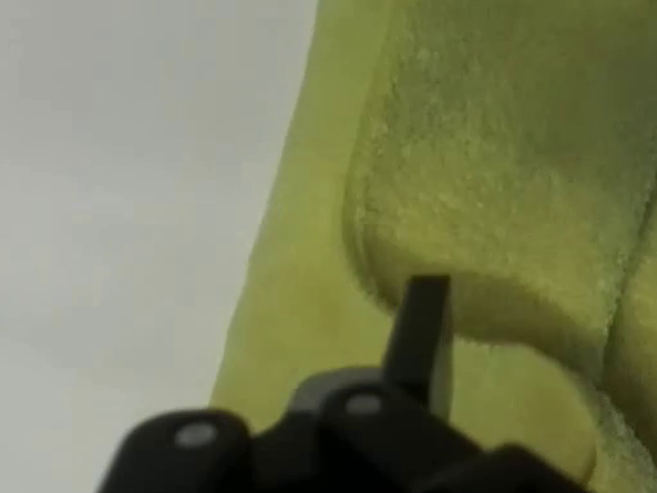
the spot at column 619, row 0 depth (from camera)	8.9in
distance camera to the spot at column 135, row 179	10.4in
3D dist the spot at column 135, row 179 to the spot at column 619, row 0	5.3in
